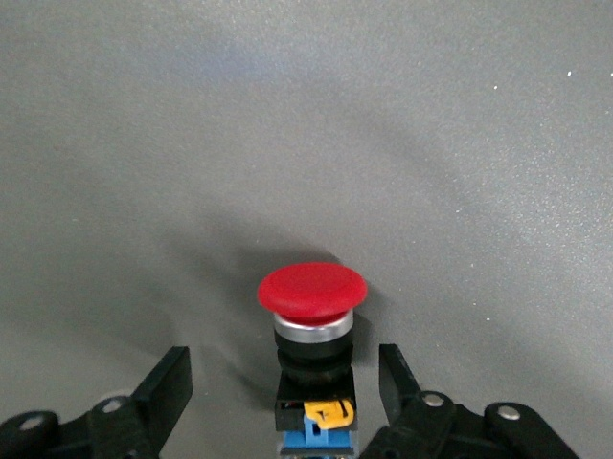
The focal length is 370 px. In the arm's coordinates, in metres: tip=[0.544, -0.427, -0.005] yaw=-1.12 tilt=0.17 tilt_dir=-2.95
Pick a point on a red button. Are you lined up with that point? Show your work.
Red button: pixel (311, 294)
Spot straight below the gripper: (286, 373)
Offset right in the image ≈ 0.013 m
Offset up in the image ≈ 0.050 m
Image right, in the arm's axes = (cos(yaw), sin(yaw)) = (cos(-1.12), sin(-1.12)) = (0.436, -0.900)
Image up, in the arm's axes = (-sin(yaw), cos(yaw)) = (0.900, 0.436)
Move = offset right × image right + offset up × image up = 0.013 × (0.436, -0.900) + 0.050 × (0.900, 0.436) = (0.051, 0.010) m
Target = tip + move = (0.544, -0.427) + (0.051, 0.010) = (0.595, -0.417) m
Length of the move = √(0.051² + 0.010²) = 0.052 m
Lined up (within 0.02 m)? 0.052 ≥ 0.02, so no
